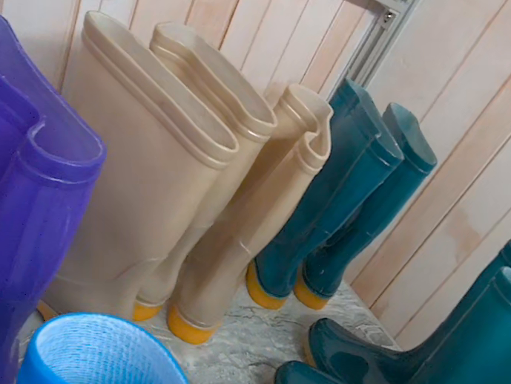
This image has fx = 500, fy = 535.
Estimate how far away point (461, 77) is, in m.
0.75
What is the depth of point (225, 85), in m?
0.43
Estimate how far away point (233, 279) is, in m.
0.52
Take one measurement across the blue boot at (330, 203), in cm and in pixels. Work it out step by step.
True size ≈ 27.0 cm
Opposite edges: (280, 306), (376, 109)
Size in the image = sqrt((376 - 280)^2 + (306 - 109)^2) = 219 px
